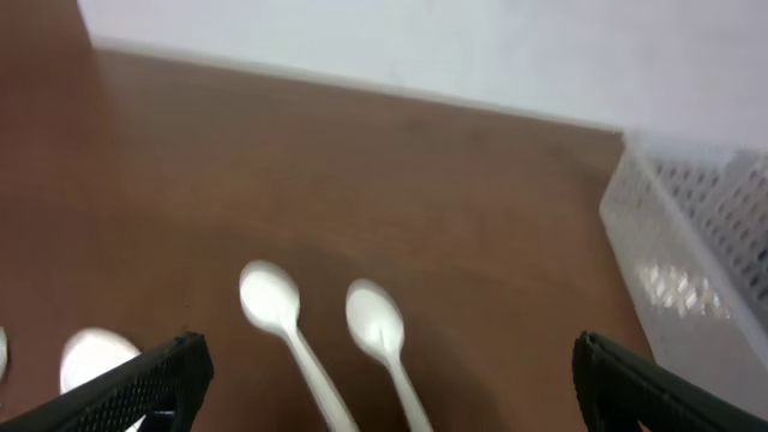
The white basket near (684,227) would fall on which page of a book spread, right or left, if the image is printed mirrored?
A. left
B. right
A
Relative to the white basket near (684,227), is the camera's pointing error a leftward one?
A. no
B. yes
B
